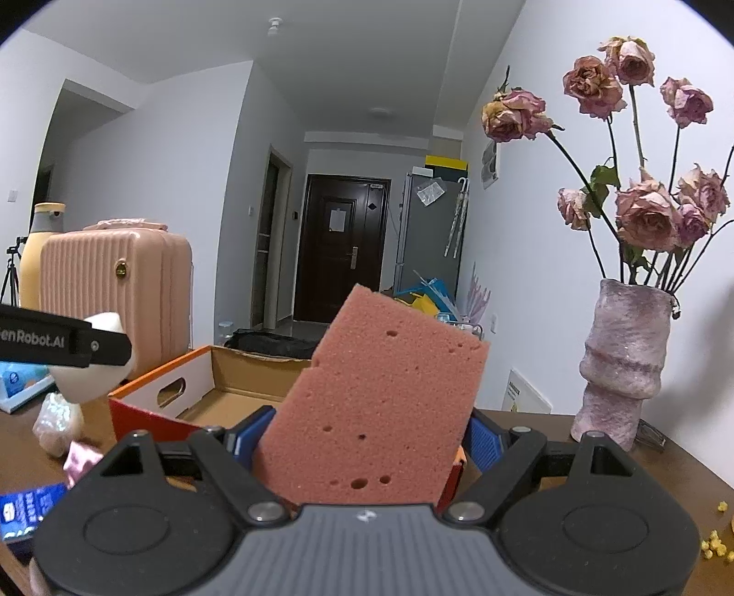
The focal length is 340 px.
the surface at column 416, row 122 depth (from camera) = 3.502 m
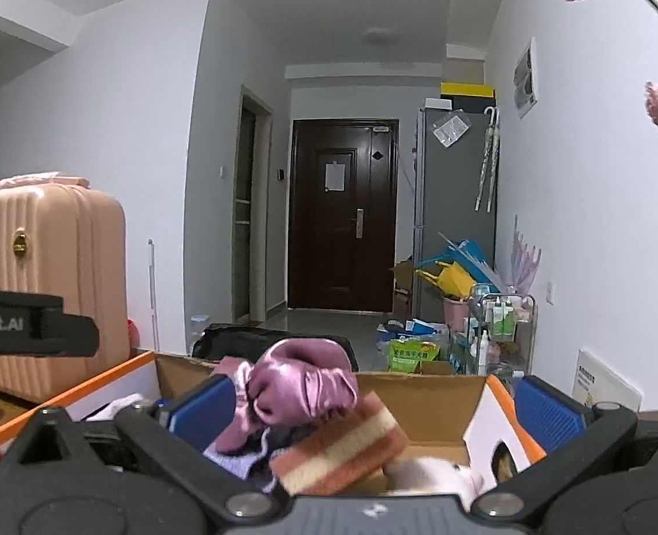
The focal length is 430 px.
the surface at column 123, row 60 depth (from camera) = 2.639 m
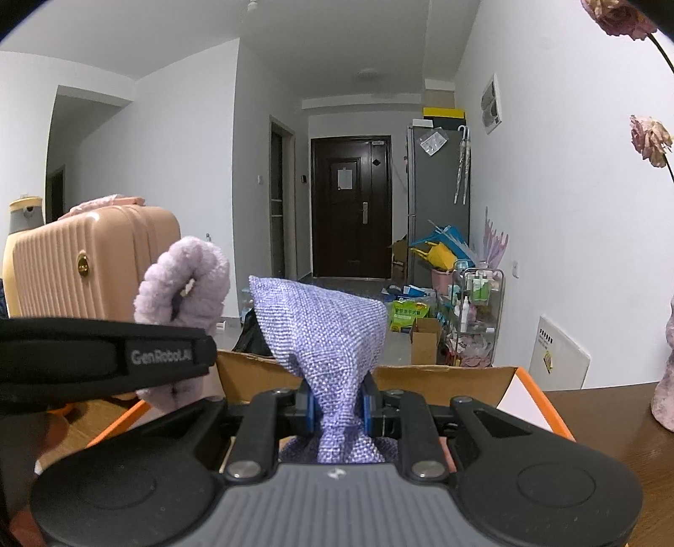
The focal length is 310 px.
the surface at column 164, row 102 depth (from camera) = 2.256 m
